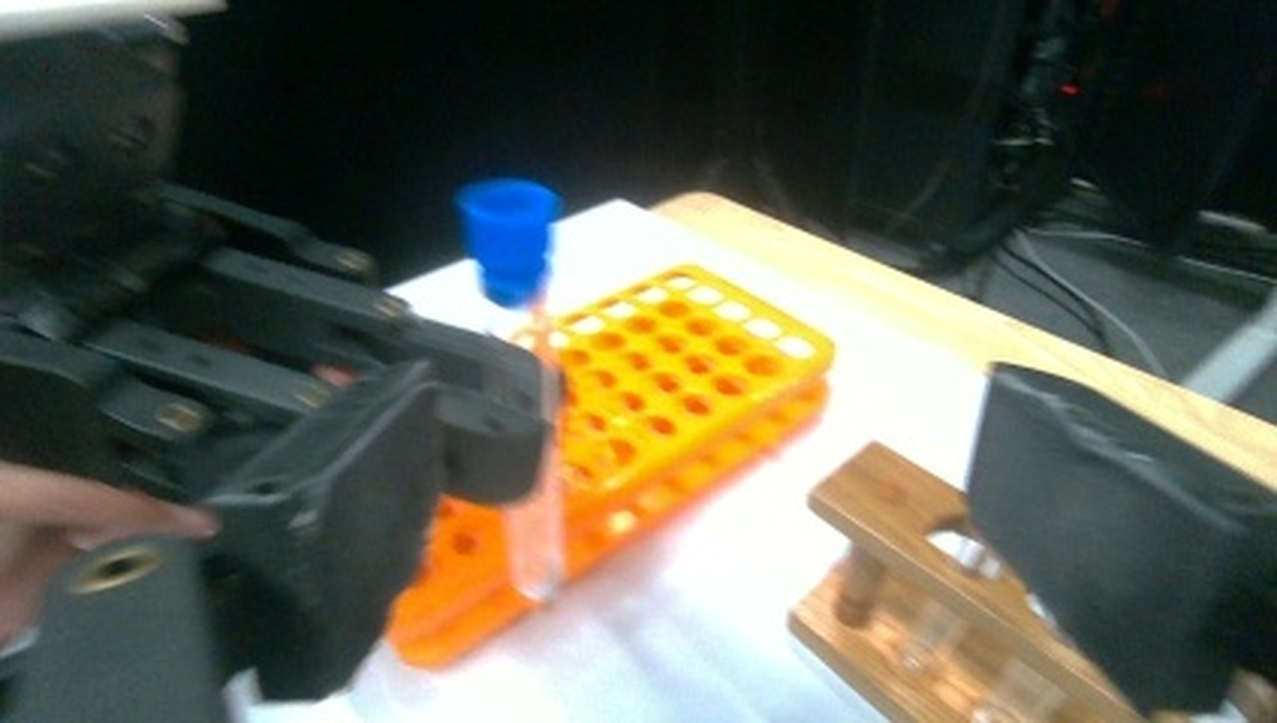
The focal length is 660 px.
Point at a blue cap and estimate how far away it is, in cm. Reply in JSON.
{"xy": [507, 206], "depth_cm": 11.3}
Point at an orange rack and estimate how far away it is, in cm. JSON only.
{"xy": [694, 366], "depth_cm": 33.1}
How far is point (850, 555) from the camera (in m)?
0.227
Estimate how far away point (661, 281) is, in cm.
39.0
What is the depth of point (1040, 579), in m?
0.080
